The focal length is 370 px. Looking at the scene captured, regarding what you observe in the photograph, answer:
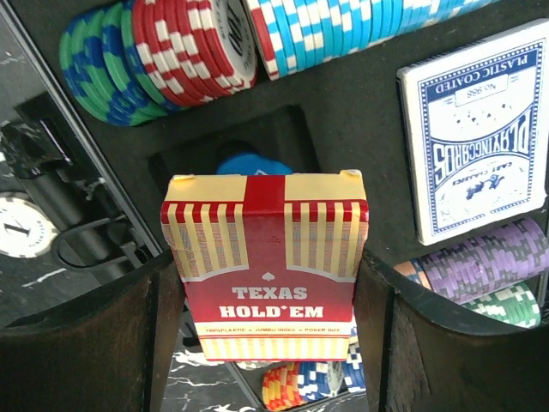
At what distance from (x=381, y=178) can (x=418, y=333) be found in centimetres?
10.8

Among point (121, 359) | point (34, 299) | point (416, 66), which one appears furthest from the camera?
point (34, 299)

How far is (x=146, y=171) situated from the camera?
15.3cm

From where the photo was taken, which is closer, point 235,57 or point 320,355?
point 235,57

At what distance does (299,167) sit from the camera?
0.174 m

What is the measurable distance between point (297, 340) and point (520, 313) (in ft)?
0.510

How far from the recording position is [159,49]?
118mm

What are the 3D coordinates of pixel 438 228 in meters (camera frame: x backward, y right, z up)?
(-0.182, 0.082, -0.011)

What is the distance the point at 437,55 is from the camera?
146 millimetres

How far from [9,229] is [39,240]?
16mm

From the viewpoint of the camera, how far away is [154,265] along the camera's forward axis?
11.8 cm

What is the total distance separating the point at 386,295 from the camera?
0.093 metres

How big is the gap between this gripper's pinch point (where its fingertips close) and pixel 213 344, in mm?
46

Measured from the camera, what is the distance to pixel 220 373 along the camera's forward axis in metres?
0.306

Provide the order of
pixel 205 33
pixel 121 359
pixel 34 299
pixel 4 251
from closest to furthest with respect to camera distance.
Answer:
pixel 121 359
pixel 205 33
pixel 4 251
pixel 34 299

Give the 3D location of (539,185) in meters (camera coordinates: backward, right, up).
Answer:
(-0.178, 0.132, 0.010)

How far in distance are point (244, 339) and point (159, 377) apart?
0.048 metres

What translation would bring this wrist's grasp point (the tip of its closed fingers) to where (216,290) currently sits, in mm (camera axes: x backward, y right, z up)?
(13, -19, -12)

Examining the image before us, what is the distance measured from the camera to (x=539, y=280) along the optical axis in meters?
0.228

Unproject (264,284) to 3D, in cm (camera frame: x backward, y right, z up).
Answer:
(-13.3, -0.3, -2.8)

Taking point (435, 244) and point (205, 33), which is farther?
point (435, 244)

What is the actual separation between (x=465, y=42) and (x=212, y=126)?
0.106 m

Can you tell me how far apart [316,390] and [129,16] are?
0.721 feet

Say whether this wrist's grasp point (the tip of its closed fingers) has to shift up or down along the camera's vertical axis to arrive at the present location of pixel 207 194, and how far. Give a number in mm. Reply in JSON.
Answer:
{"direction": "up", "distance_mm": 23}

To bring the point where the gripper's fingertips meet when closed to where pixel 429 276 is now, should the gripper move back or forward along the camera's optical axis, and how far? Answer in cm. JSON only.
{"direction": "forward", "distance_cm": 4.4}

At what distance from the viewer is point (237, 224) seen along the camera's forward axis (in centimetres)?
11.7

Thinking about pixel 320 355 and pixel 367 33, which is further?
pixel 320 355
